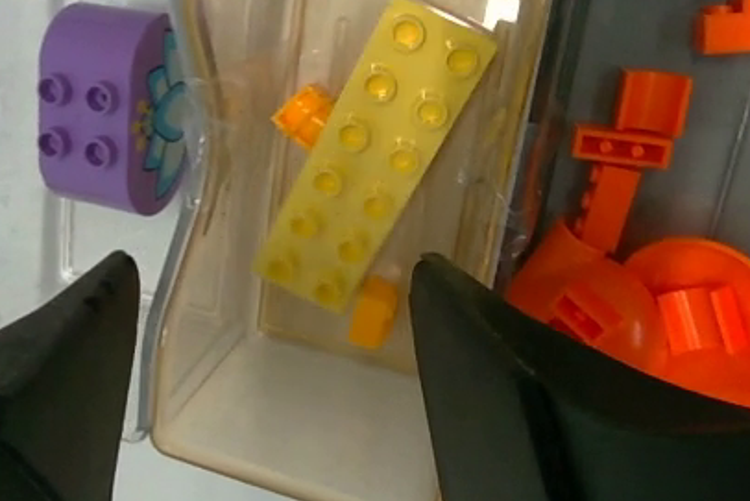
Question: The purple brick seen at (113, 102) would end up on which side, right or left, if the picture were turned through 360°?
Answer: left

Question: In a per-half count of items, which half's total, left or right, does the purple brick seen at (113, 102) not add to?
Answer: right

